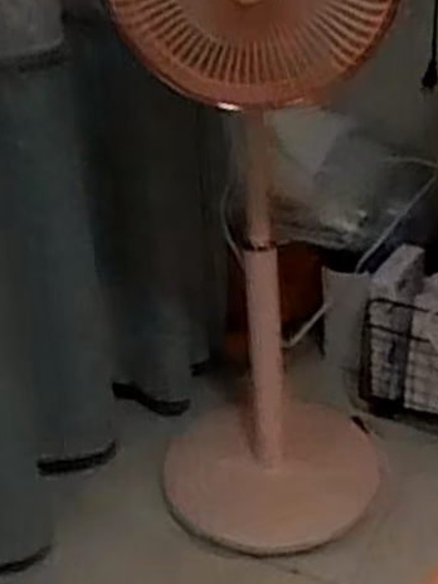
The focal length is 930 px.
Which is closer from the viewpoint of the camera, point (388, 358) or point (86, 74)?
point (86, 74)

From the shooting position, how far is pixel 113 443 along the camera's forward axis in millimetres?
1398

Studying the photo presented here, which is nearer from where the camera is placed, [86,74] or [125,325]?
[86,74]

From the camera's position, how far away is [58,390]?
1379 mm

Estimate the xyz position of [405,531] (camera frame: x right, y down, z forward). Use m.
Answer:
(0.258, 0.331, 1.255)

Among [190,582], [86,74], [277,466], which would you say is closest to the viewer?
[86,74]

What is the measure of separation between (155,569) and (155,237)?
0.45m

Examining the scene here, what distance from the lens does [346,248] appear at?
4.837 feet

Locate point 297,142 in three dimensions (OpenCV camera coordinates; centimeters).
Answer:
(13.0, -24.5, 153.7)

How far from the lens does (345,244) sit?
1.47 metres

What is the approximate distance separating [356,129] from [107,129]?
1.909 ft

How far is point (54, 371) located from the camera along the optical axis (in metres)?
1.36

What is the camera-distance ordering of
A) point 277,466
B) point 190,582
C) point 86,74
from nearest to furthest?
point 86,74 → point 190,582 → point 277,466

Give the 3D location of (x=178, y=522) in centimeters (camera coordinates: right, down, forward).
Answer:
(-5.6, 32.0, 127.1)

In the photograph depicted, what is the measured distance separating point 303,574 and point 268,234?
1.497ft

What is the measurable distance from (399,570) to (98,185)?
0.64 meters

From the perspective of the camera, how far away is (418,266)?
136.2cm

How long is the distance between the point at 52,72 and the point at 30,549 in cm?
59.9

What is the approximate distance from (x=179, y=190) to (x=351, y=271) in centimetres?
36.5

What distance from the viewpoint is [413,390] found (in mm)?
1399

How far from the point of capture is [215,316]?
1.47 meters

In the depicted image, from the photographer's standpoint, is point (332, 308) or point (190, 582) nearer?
point (190, 582)

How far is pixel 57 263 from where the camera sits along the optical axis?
1.23 meters
